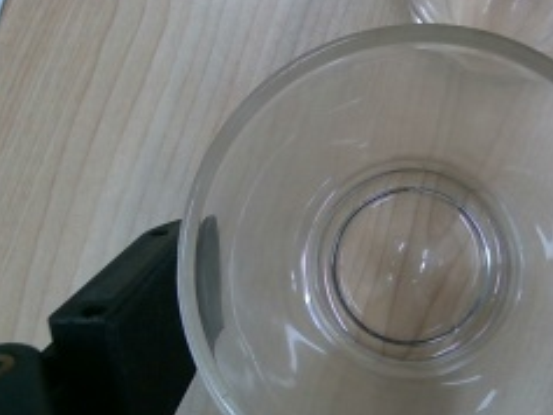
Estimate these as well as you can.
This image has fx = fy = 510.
foreground pick, the point at (320, 22) vs the point at (150, 318): point at (150, 318)
camera-nearest of the point at (75, 273) and the point at (379, 266): point at (379, 266)
direct distance the point at (379, 266)–the point at (173, 155) (mm): 82
viewer distance to the point at (173, 155) (mm): 176
